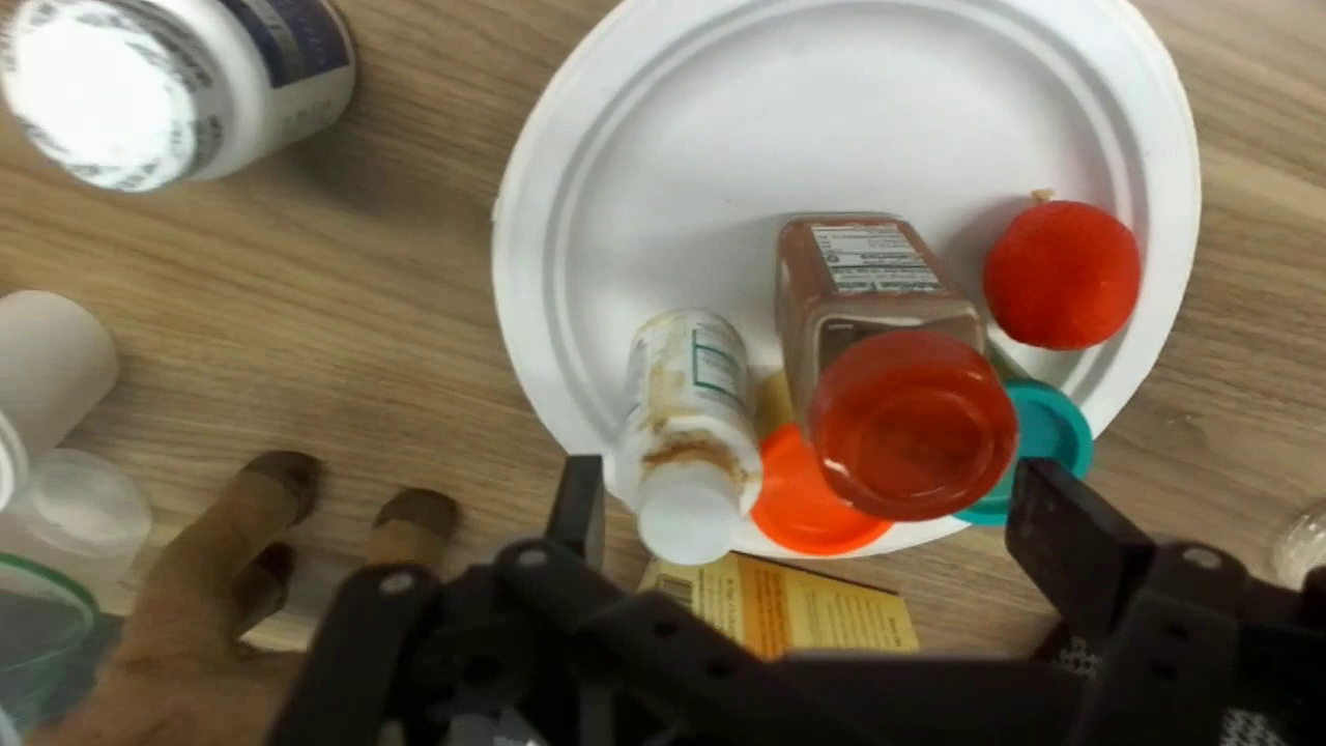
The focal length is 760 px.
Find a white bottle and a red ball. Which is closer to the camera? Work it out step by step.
White bottle: pixel (684, 472), depth ≈ 19.5 cm
Red ball: pixel (1065, 257), depth ≈ 21.6 cm
Compare the depths: 19.5 < 21.6
Closer: white bottle
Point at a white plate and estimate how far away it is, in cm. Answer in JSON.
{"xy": [733, 112], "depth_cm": 23.2}
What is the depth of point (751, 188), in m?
0.245
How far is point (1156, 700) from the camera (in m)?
0.079
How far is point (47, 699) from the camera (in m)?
0.256
